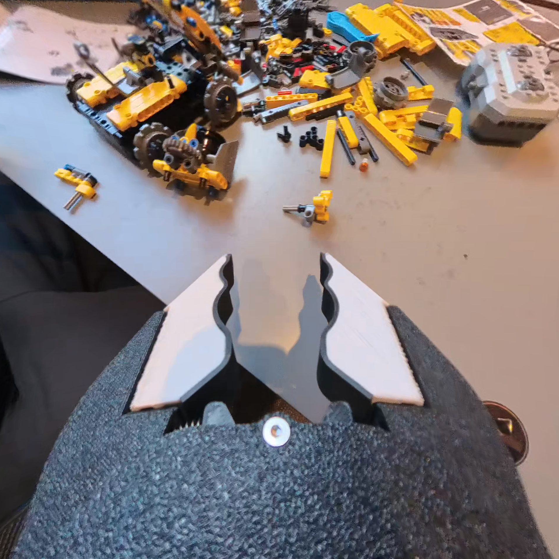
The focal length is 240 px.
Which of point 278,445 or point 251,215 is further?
point 251,215

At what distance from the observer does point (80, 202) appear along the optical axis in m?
0.221

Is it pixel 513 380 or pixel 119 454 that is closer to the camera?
pixel 119 454

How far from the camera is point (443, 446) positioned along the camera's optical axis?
53 mm

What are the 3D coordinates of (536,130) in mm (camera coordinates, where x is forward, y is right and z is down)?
(211, 228, -132)

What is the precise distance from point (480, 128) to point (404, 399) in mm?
284

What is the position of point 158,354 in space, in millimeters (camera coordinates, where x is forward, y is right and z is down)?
(73, -38, 23)

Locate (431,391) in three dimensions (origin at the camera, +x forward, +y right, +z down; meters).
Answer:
(0.064, 0.041, 0.030)

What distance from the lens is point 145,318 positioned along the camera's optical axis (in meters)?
0.277

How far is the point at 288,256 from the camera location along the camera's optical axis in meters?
0.195

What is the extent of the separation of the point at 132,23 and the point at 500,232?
507mm

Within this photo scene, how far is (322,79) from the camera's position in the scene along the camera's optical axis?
26.2 cm

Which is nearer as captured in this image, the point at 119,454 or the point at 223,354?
the point at 119,454

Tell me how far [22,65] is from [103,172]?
214mm

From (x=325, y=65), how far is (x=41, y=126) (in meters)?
0.327

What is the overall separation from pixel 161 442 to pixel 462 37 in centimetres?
47.1

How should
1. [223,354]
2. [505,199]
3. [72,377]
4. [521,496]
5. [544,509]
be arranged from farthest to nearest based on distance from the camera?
[72,377], [505,199], [544,509], [223,354], [521,496]

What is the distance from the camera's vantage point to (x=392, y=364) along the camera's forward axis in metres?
0.071

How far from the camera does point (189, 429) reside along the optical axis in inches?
2.03

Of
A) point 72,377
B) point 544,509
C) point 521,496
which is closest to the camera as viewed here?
point 521,496

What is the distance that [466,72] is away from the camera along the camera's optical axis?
247mm

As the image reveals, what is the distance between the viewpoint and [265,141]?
242 millimetres

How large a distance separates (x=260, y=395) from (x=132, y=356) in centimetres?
11.2
